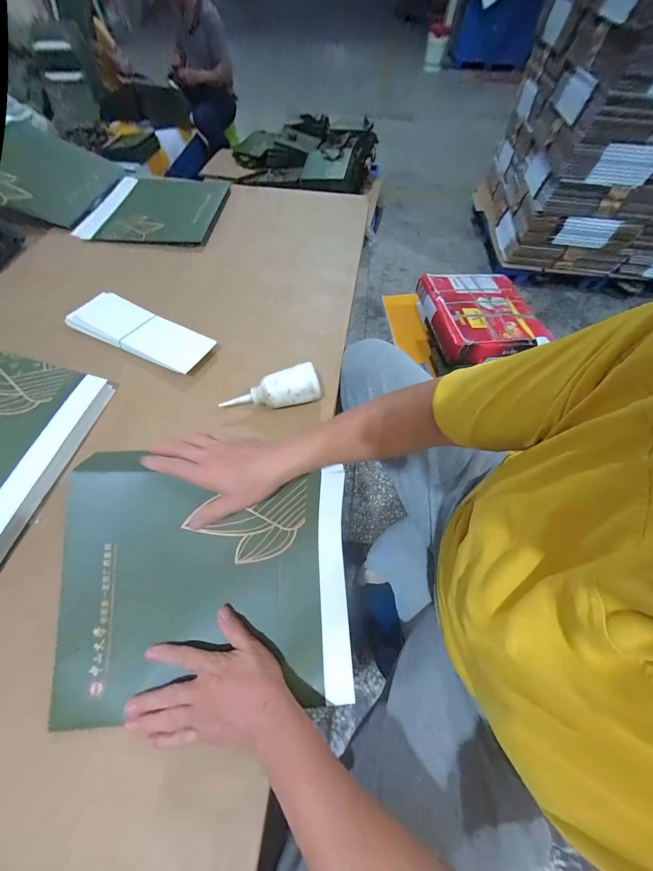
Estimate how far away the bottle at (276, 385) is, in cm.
50.2
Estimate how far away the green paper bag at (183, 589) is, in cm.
37.5
